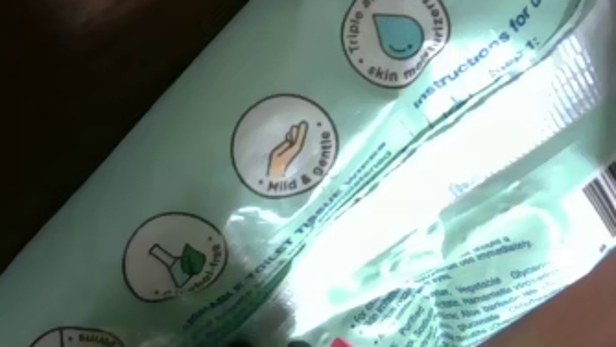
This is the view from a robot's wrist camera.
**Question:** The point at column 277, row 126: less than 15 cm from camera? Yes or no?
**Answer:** Yes.

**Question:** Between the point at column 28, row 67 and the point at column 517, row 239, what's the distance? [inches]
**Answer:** 3.1

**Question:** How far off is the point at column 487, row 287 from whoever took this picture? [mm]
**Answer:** 105

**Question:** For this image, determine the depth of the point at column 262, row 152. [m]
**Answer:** 0.074

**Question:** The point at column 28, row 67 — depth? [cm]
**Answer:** 7.0

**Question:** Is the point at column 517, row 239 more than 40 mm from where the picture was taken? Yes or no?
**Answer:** Yes.

